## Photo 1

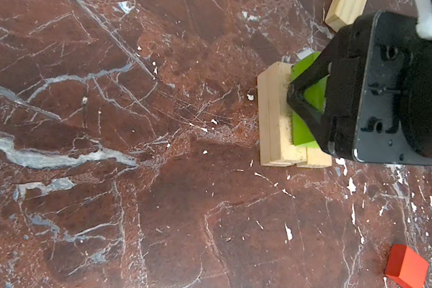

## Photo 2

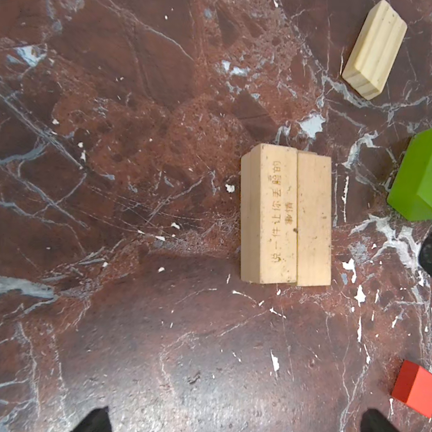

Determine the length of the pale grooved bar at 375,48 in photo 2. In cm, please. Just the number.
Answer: 6.4
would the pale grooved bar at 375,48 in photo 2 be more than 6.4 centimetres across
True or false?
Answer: false
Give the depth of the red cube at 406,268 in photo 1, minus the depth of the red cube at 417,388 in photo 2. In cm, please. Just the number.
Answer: 4.4
